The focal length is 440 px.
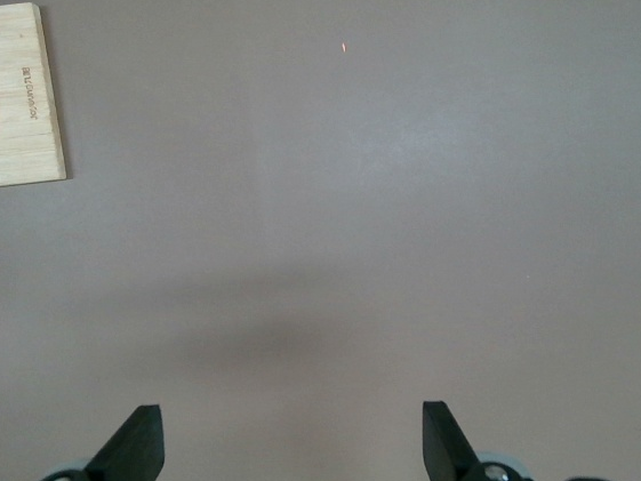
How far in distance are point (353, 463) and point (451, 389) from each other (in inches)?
7.44

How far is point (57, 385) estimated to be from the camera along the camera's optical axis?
0.67m

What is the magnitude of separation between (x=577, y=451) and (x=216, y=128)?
714 mm

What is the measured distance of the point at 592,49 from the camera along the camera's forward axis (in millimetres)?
593

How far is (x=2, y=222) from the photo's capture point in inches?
25.55

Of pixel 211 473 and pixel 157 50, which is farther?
pixel 211 473

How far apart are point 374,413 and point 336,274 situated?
0.717 feet

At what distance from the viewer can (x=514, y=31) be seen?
23.39 inches

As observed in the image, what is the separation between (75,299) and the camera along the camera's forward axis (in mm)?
657

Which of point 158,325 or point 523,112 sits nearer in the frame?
point 523,112

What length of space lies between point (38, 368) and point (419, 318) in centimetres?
58.5

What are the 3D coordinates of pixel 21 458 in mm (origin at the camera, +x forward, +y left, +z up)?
(688, 473, -345)

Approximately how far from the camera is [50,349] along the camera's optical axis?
0.67 m

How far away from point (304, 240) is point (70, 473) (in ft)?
1.73

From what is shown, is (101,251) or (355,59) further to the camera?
(101,251)

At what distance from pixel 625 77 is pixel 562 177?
6.08 inches

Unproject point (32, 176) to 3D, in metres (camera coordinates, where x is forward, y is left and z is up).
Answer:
(0.628, 0.410, 0.091)

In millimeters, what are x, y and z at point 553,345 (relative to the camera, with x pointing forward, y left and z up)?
(635, -340, -153)

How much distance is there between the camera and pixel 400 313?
64.0cm

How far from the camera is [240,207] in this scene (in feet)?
2.08

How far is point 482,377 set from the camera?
64.4 cm
